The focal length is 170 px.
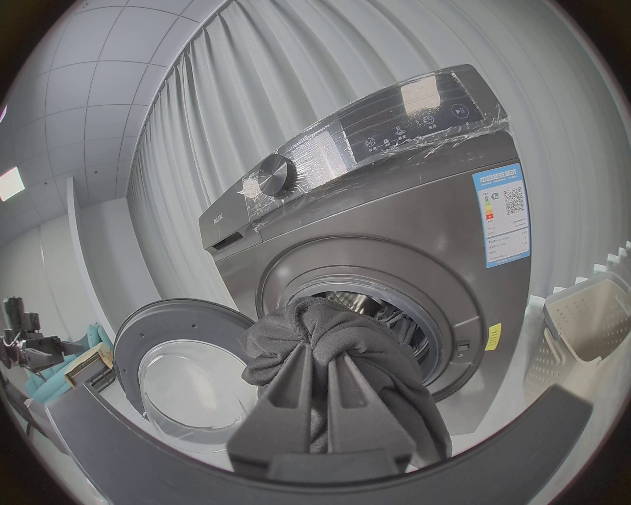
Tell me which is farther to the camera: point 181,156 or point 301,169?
point 181,156

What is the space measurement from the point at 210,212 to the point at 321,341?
388 millimetres

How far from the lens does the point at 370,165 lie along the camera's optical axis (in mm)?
172

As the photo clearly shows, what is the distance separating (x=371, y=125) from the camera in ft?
0.53

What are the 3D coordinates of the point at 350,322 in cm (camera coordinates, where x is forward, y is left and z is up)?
(8.8, -1.9, -3.8)

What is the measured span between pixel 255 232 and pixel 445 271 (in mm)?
296

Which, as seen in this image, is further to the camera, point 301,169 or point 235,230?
point 235,230

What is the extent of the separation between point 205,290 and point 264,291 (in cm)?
161.4

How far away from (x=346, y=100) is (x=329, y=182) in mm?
698

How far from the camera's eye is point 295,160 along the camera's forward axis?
0.707 ft

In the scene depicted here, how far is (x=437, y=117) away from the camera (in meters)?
0.12

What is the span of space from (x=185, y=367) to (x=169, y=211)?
6.205 feet

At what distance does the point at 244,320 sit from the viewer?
0.35 metres

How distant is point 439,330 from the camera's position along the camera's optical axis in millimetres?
209

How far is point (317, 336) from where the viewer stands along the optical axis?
80 millimetres

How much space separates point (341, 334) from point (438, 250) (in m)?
0.17

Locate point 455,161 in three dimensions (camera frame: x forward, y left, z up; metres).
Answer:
(0.135, -0.147, 0.095)

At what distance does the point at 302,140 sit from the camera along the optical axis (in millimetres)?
206

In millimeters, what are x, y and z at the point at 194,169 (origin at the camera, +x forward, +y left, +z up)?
(1076, 956, 650)

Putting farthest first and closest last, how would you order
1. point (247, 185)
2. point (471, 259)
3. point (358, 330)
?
1. point (247, 185)
2. point (471, 259)
3. point (358, 330)

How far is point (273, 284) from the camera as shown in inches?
13.18

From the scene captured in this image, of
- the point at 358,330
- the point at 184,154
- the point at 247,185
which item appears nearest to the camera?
the point at 358,330

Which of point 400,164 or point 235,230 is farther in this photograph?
point 235,230
